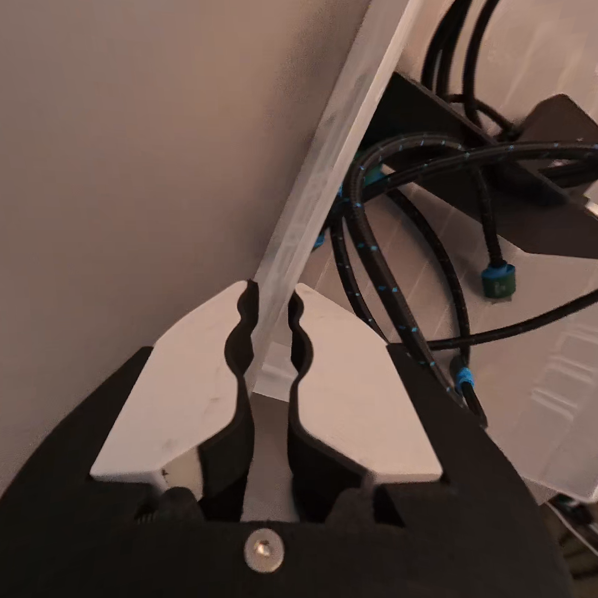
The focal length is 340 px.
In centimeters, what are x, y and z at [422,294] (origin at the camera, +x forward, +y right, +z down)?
(24.5, 8.4, -0.2)

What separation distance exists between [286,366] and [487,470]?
160 millimetres

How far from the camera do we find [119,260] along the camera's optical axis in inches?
7.37

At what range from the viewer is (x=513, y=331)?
21.4cm

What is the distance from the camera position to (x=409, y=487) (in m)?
0.062

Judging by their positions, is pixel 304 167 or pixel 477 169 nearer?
pixel 477 169

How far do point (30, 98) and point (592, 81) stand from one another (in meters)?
0.330

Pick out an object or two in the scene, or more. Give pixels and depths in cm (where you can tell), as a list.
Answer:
- black switch (522, 193): 18.0 cm
- tilted clear plastic bin (331, 184)

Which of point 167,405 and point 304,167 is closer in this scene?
point 167,405

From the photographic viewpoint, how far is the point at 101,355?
193 millimetres

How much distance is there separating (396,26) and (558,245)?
154 millimetres

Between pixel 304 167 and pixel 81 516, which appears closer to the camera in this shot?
pixel 81 516

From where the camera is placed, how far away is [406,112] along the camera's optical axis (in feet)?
0.527

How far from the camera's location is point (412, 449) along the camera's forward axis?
0.225ft

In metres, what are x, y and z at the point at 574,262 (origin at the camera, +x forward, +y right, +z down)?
(0.245, 0.182, -0.023)

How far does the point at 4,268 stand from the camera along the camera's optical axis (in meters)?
0.170

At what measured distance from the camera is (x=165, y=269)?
0.196 metres

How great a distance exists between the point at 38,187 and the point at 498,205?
24.2 centimetres
